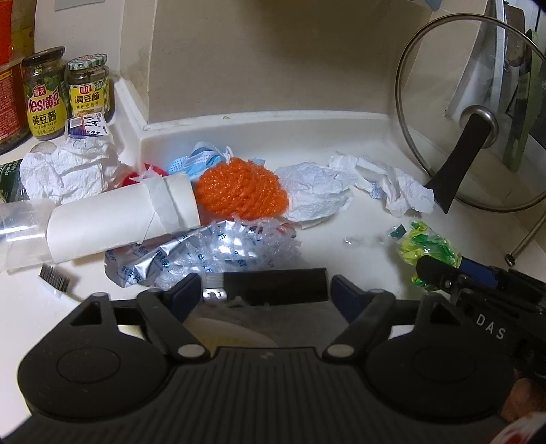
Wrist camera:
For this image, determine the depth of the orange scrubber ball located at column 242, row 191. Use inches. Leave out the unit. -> 6.9
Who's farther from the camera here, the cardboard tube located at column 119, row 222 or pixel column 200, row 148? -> pixel column 200, row 148
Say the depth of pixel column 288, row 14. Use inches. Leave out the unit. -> 7.4
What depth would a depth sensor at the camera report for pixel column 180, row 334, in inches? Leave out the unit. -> 2.7
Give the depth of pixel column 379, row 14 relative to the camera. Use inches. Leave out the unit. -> 9.3
